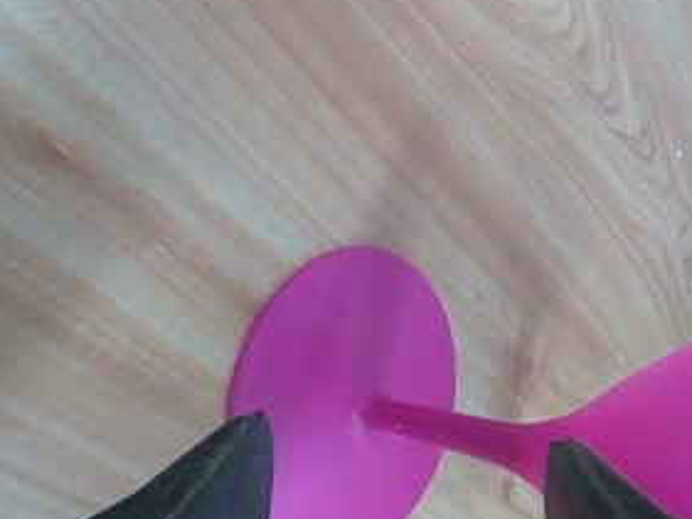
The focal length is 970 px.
Q: how far apart the spot at <279, 419> and the spot at <685, 99>
Measure in meters.
A: Going straight from the spot at <279, 419> to the spot at <685, 99> covers 0.208 m.
Q: the spot at <360, 448> further from lens than the spot at <584, 296>
Return a boolean.
A: False
Q: Say the depth of the spot at <685, 99>. Measure in meters.
A: In camera coordinates, the spot at <685, 99> has a depth of 0.338 m.
Q: At what distance from the camera does the spot at <279, 419> appear? Measure in meters.
A: The z-distance from the camera to the spot at <279, 419> is 0.207 m.
